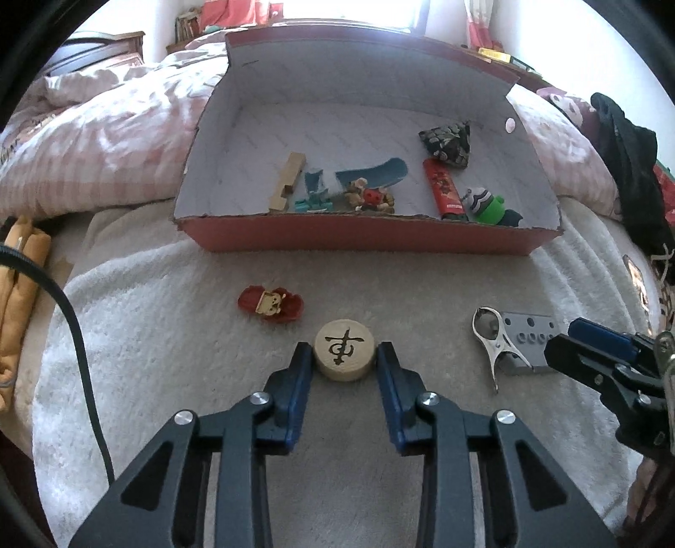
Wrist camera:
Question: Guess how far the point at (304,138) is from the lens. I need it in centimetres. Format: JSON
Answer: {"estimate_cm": 20.0}

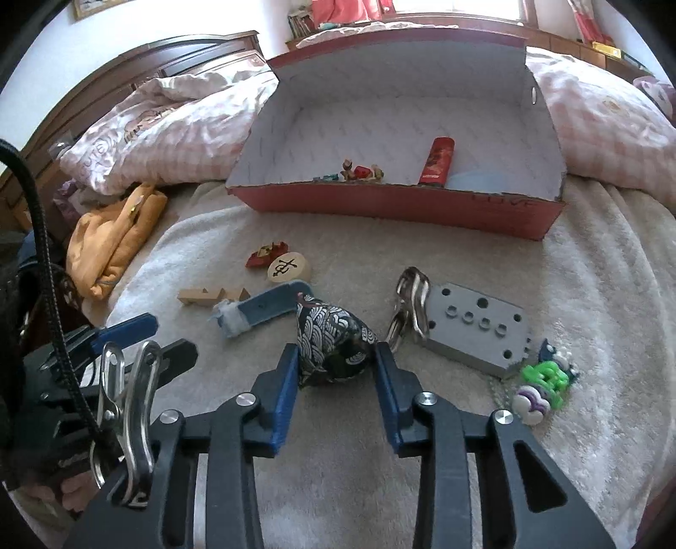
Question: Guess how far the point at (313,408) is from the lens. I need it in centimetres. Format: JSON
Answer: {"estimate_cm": 12.7}

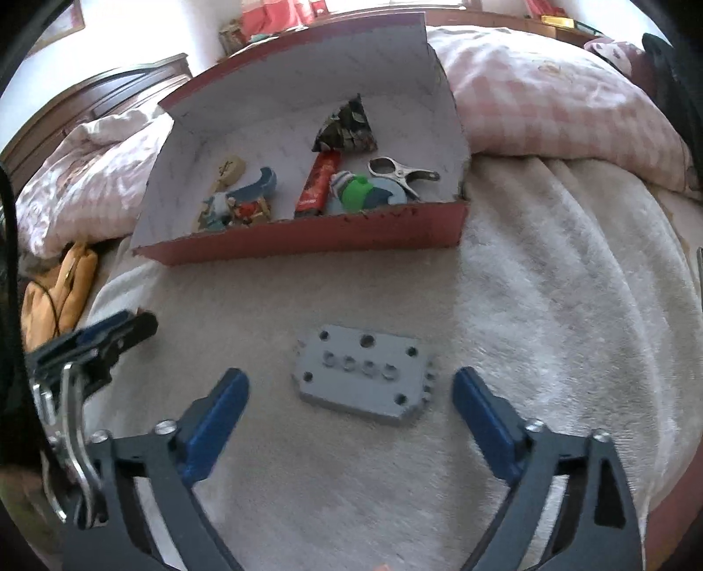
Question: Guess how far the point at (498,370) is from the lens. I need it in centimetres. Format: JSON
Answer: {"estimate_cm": 11.3}

